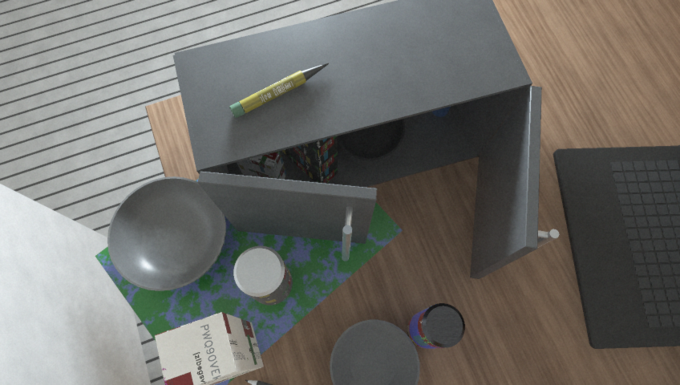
### which of the marker at (273, 91) and the bowl at (374, 356) does the camera see from farther away
Reply in plain English.
In this photo, of the marker at (273, 91) and the bowl at (374, 356), the more distant one is the bowl.

### Pixel (80, 178) farther than pixel (421, 17) by? Reply in plain English.
Pixel (80, 178) sits deeper in the scene than pixel (421, 17), by 81.7cm.

### The box at (208, 350) is how far from the camera? Reply in plain English.
The estimated depth of the box at (208, 350) from the camera is 50.9cm.

### Tell me the distance between the camera and pixel (257, 323). Reply in plain English.
Pixel (257, 323) is at a depth of 70.4cm.

### Tell me if pixel (147, 225) is nearer to the camera than 100cm.
Yes

